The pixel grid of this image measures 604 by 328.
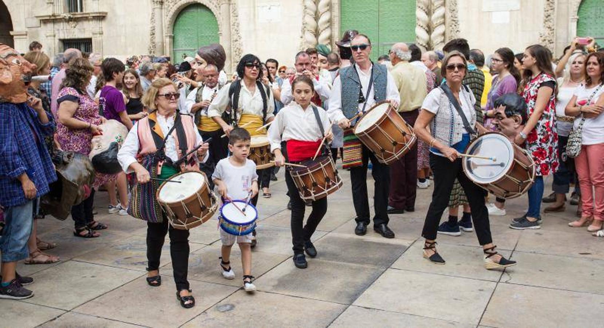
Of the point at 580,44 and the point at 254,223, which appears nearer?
the point at 254,223

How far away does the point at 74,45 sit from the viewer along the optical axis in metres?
22.6

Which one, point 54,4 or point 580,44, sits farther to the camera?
point 54,4

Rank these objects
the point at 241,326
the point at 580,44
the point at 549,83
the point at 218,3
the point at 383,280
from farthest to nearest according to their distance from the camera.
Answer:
1. the point at 218,3
2. the point at 580,44
3. the point at 549,83
4. the point at 383,280
5. the point at 241,326

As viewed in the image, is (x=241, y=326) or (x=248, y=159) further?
(x=248, y=159)

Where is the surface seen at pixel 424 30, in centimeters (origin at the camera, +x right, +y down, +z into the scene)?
(336, -364, 1711)

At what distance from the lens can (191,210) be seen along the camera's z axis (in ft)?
15.8

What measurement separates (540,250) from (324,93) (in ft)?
10.1

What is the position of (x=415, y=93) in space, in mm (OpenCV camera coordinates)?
(1534, -943, 8414)

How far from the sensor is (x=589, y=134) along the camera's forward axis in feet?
23.4

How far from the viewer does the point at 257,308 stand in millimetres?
4922

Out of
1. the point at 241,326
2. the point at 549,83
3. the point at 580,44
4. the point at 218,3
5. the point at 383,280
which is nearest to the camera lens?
the point at 241,326

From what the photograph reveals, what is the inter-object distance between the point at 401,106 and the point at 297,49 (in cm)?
1067

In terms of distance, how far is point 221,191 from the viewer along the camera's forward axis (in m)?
5.30

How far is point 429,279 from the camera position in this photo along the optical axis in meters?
5.52

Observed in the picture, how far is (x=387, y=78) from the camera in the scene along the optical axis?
22.3 feet

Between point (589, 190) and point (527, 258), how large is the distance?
1693 millimetres

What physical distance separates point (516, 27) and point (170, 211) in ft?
44.5

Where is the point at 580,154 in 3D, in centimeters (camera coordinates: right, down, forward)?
(325, -11, 728)

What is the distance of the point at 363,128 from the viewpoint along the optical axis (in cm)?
609

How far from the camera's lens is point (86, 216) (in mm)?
7457

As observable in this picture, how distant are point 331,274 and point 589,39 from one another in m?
6.52

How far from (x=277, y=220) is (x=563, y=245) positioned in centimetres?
330
